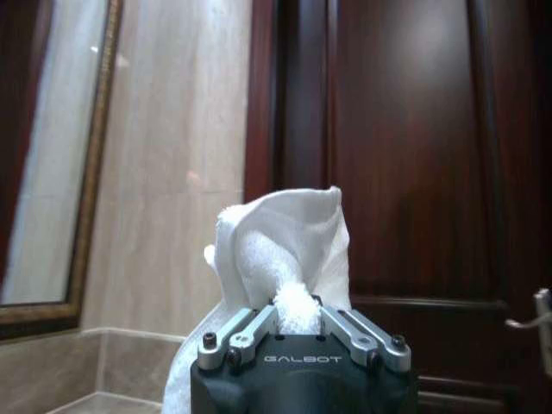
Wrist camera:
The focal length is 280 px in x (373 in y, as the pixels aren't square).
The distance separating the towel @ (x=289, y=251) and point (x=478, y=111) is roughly 76.7 centimetres.
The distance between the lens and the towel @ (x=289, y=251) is 21.2 centimetres.
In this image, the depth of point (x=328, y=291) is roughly 21.5 centimetres.
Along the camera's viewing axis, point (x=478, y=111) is 73.9 centimetres out.
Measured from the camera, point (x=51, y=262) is 81.1 centimetres away.
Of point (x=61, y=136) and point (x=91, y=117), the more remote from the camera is point (x=61, y=136).
